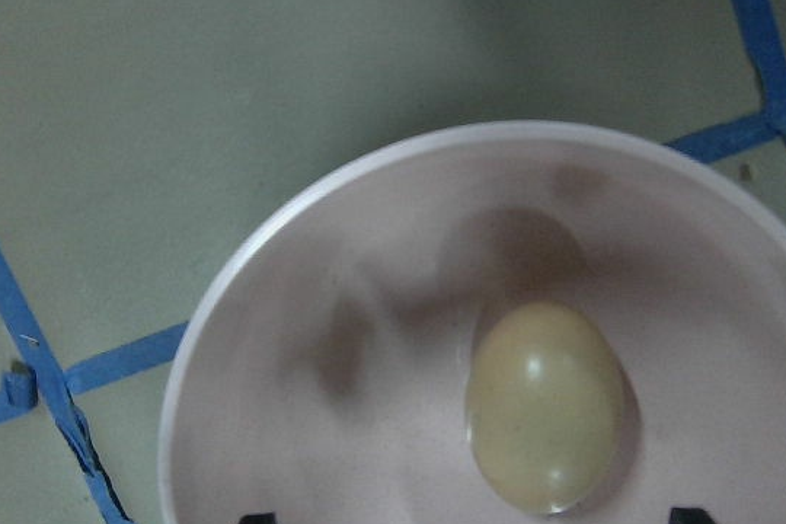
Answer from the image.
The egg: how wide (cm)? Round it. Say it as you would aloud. four centimetres
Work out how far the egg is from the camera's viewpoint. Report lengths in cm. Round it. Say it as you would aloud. seventeen centimetres
